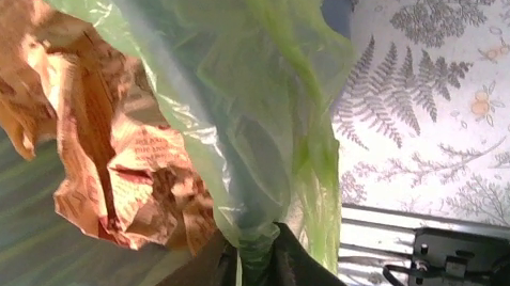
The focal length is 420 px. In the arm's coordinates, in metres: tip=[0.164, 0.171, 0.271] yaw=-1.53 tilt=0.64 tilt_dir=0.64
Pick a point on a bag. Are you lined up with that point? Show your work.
Bag: at (228, 44)
Where the gripper would land if lowered straight down: (363, 100)
Offset right in the picture ≈ 0.001 m
Offset up in the picture ≈ 0.064 m
Picture right, in the arm's axes = (cos(yaw), sin(yaw)) = (cos(-1.53), sin(-1.53)) = (0.041, -0.999)
Picture up, in the arm's axes = (-sin(yaw), cos(yaw)) = (0.999, 0.041)
Move = offset right × picture right + offset up × picture up = 0.001 × (0.041, -0.999) + 0.064 × (0.999, 0.041) = (0.064, 0.002) m
New position = tip + move = (0.164, 0.171) + (0.064, 0.002) = (0.228, 0.173) m
Distance to move = √(0.064² + 0.002²) = 0.064 m
Lined up (within 0.02 m)? 0.064 ≥ 0.02, so no
